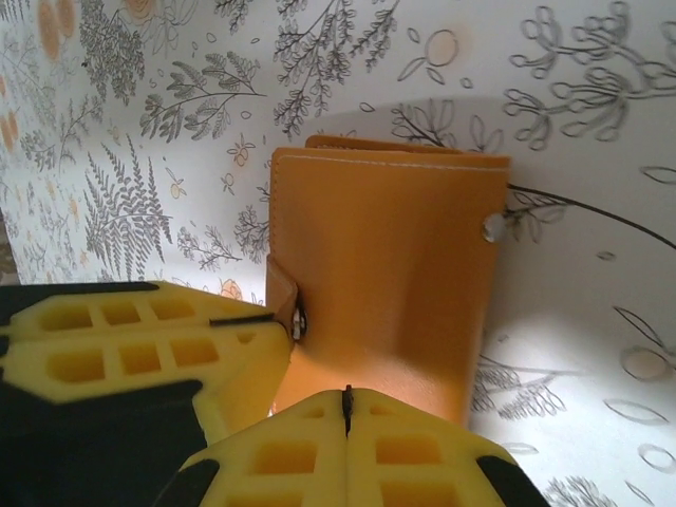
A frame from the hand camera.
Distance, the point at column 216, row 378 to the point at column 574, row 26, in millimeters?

Close to 107 millimeters.

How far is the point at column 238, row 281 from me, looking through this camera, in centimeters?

The depth is 19.5 centimeters.

